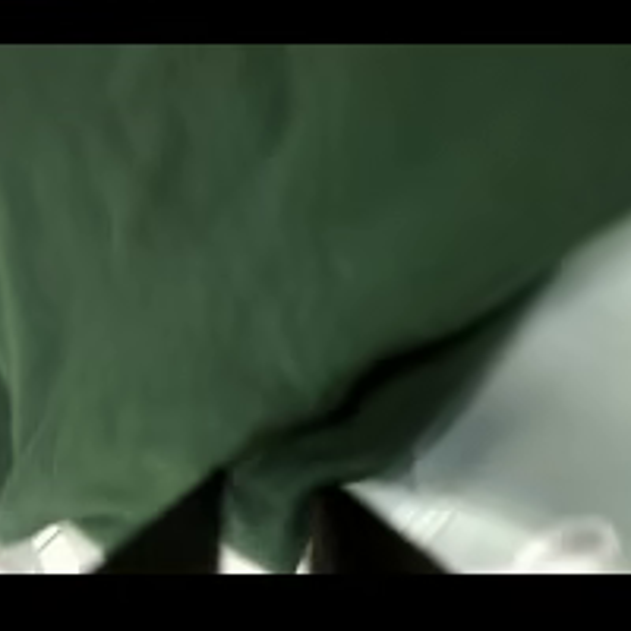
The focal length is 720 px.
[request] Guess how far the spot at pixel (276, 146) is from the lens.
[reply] 127 mm
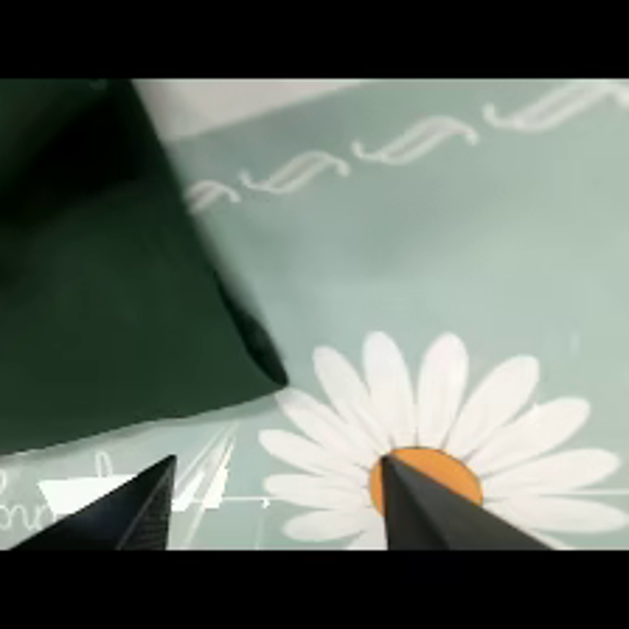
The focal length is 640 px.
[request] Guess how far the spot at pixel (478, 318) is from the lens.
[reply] 191 mm
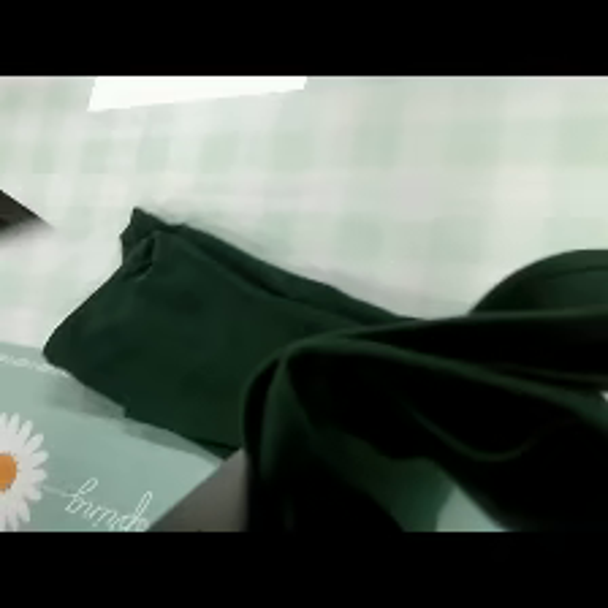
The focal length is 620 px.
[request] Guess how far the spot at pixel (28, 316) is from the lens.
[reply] 665 mm
